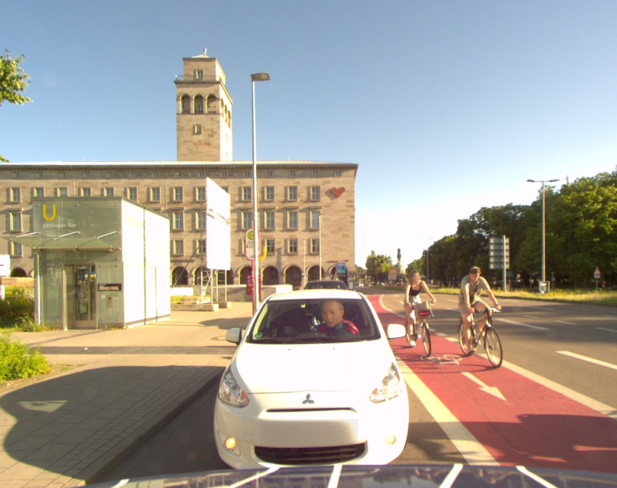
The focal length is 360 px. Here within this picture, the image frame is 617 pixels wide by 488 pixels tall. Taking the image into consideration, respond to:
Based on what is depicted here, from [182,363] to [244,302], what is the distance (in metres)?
20.9

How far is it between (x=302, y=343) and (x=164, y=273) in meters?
11.8

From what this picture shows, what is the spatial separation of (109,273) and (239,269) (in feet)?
149

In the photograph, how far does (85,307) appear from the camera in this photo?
43.9 ft

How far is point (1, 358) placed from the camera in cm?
581

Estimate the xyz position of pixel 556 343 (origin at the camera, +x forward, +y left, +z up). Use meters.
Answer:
(8.10, -6.17, -2.45)

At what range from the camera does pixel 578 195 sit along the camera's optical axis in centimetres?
4969

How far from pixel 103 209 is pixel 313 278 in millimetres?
48415

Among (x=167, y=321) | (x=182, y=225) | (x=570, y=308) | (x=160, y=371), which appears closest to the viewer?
(x=160, y=371)

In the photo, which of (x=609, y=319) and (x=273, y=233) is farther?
(x=273, y=233)

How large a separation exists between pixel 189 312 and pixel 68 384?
13.3 metres

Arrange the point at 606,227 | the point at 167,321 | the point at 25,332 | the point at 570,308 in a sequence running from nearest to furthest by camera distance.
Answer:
1. the point at 25,332
2. the point at 167,321
3. the point at 570,308
4. the point at 606,227

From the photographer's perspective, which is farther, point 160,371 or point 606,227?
point 606,227

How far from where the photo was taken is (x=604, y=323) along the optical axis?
11.0 metres

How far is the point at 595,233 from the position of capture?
51336 millimetres

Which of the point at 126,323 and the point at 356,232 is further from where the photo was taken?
the point at 356,232

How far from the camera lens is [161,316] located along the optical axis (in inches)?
557

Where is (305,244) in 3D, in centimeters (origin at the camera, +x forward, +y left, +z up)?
(5641, 16, -20)

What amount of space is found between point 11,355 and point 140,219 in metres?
7.69

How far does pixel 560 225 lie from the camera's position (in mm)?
51426

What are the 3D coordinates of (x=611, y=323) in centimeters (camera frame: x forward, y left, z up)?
(1085, -1016, -263)

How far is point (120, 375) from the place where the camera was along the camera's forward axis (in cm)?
632

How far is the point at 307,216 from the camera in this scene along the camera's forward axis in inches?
2247
